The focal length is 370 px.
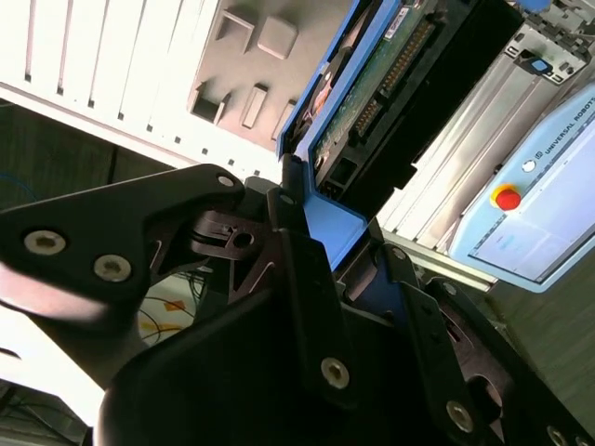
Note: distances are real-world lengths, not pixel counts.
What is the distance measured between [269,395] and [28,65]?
1.871ft

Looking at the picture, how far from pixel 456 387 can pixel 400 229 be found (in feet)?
1.728

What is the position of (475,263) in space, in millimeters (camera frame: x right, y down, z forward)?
(281, 67, 576)

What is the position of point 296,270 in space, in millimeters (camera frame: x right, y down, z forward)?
(0, 12, 86)

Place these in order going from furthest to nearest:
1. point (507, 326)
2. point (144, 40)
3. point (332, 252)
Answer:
point (507, 326) > point (144, 40) > point (332, 252)

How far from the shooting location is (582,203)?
0.527m

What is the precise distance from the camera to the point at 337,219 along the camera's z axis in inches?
5.31

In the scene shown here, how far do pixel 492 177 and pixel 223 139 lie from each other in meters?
0.381

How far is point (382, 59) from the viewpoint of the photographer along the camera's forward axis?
129 mm

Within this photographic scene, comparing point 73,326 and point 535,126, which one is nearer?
point 73,326

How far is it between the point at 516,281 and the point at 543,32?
414 millimetres

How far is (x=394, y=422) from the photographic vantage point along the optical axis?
72 mm

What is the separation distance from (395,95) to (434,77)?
0.013 metres

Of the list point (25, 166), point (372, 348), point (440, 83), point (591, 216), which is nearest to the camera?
point (372, 348)

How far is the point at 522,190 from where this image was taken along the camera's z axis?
505 mm

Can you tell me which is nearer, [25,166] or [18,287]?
[18,287]

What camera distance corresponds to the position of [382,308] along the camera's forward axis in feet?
0.356

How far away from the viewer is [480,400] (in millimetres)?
102

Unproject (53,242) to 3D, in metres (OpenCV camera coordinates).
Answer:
(-0.045, 0.004, 0.068)

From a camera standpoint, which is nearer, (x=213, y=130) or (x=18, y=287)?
(x=18, y=287)

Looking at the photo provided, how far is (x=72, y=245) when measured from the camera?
0.225 feet

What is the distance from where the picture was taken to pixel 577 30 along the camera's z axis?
1.077 feet

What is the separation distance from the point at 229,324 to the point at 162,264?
35 mm
